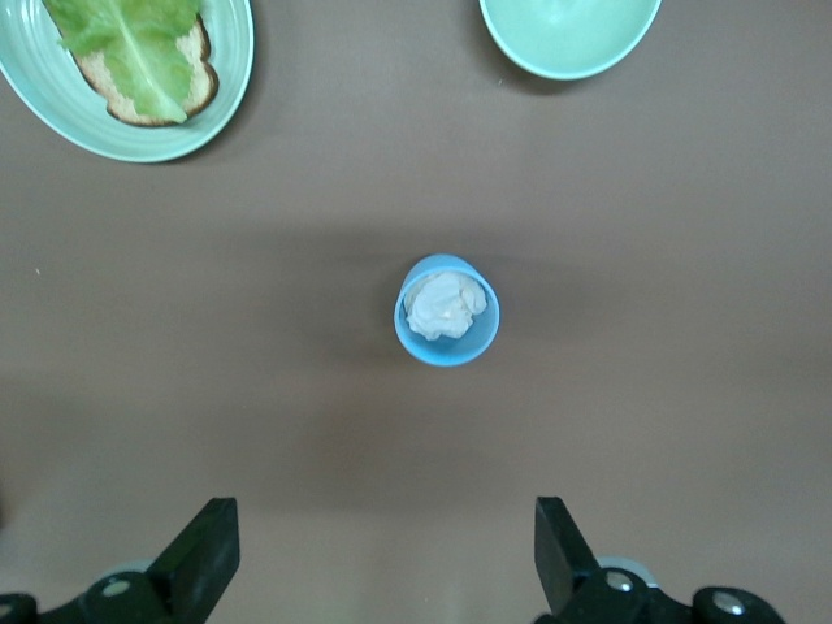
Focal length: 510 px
Input: Left of the end effector or right of it, where's the plate at pixel (39, 68)? Reply in plain English.
Output: Pretty sure it's left.
Input: How far does the camera sit from the cup at pixel (443, 351)? Reply in plain English.
Output: Somewhere near 41.1 cm.
Input: Ignoring left-right and up-down, how far ahead of the fingers along the gripper's pointing direction is the plate at pixel (39, 68)? Reply in plain English.
Output: Something like 25.0 cm.
Input: How far must the arm move sideways so the gripper is aligned with the mint-green bowl at pixel (562, 39)? Reply in plain English.
Output: 12.3 cm right.
Input: How much should the hand move up or down, in its own frame, to line up with the plate at pixel (39, 68)? Reply in plain English.
Output: 23.7 cm up.
Input: How far above or below the gripper's pointing line does the cup at pixel (443, 351) sit in the in-hand camera? Reply in plain English.
Output: That's 1.3 cm up, gripper frame.
Input: how far in front of the tool tip is the mint-green bowl at pixel (562, 39), along the approach
Reply in plain English.
Output: That'd be 25.7 cm.
